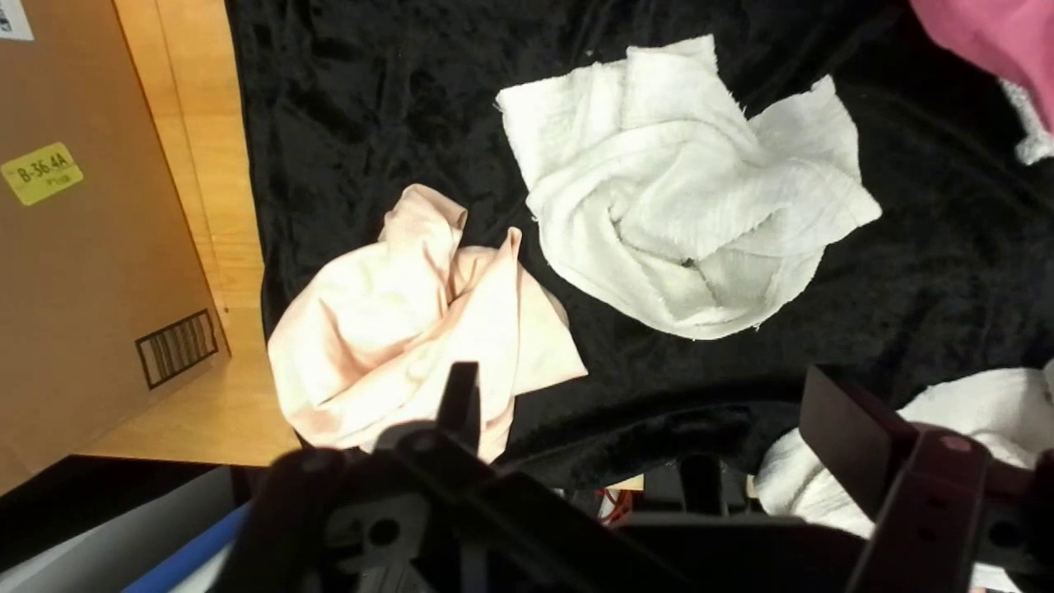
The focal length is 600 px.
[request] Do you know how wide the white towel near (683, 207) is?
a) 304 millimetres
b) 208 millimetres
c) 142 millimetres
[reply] b) 208 millimetres
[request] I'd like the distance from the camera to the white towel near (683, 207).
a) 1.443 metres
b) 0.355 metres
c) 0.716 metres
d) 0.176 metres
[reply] b) 0.355 metres
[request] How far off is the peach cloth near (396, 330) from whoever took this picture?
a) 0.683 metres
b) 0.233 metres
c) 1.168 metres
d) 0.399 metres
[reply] d) 0.399 metres
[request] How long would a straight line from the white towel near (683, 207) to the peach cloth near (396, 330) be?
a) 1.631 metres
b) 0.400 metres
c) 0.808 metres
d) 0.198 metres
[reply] d) 0.198 metres
